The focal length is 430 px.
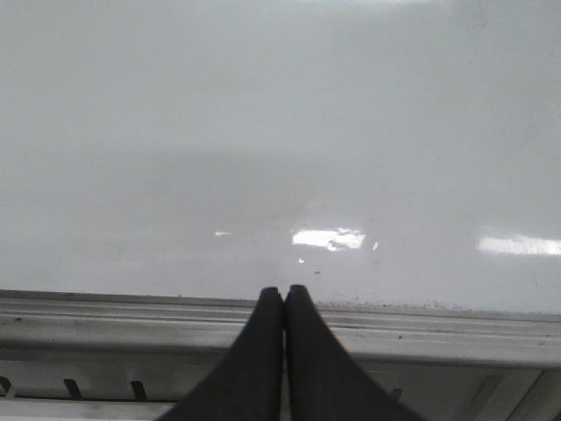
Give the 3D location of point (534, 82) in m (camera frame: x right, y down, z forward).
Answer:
(0.097, -0.046, 0.168)

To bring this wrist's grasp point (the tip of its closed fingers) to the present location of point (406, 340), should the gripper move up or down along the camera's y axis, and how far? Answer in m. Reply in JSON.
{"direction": "down", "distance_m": 0.020}

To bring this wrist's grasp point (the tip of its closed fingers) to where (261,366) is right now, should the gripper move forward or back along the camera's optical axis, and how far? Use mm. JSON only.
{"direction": "back", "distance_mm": 41}

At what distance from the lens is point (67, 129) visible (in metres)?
0.161

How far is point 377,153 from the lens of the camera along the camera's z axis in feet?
0.543

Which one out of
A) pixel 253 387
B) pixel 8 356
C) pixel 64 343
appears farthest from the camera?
pixel 8 356

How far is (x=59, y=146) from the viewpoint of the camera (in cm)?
16.1

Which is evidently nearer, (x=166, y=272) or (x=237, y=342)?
(x=237, y=342)

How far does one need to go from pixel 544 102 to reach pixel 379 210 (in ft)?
0.252

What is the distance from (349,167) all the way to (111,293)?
0.101m

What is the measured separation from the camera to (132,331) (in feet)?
0.514

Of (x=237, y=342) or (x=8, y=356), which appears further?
(x=8, y=356)

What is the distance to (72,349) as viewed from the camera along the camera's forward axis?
0.521 feet

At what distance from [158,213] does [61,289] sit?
0.045 meters

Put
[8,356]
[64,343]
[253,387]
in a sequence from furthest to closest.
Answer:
1. [8,356]
2. [64,343]
3. [253,387]

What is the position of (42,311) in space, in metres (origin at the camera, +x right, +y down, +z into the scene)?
(-0.087, 0.040, 0.157)

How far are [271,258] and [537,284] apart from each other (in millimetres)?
103

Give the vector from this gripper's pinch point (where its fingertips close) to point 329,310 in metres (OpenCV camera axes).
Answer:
(0.016, 0.010, 0.046)

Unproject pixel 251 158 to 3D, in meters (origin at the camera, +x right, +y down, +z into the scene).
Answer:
(-0.013, -0.016, 0.164)

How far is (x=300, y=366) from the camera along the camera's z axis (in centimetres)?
7.5

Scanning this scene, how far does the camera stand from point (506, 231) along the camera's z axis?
0.546 feet

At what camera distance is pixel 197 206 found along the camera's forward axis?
0.163m

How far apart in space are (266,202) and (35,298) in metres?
0.092

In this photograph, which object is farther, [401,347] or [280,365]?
[401,347]

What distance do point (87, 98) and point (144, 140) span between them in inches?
1.03

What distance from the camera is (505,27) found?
16.8cm

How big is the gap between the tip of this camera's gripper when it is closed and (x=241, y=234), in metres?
0.052
